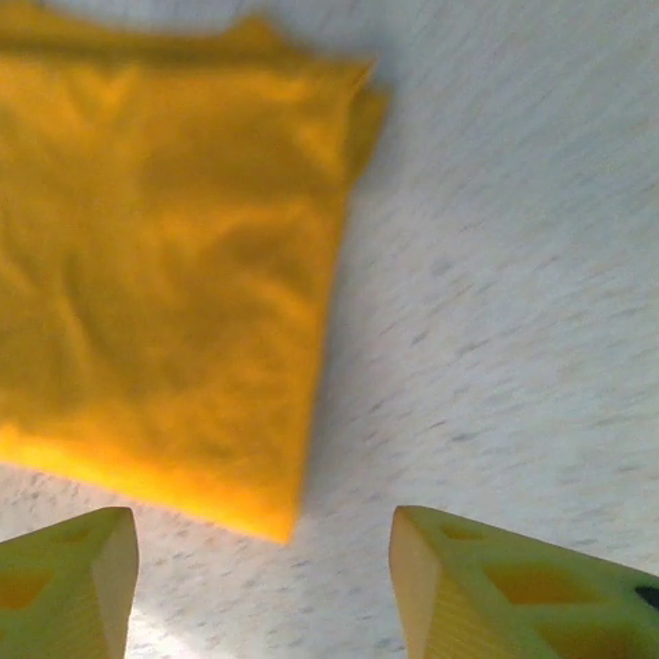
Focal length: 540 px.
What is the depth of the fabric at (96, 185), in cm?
25.2
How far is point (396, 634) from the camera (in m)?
0.231
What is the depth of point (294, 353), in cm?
22.5
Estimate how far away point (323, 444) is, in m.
0.240
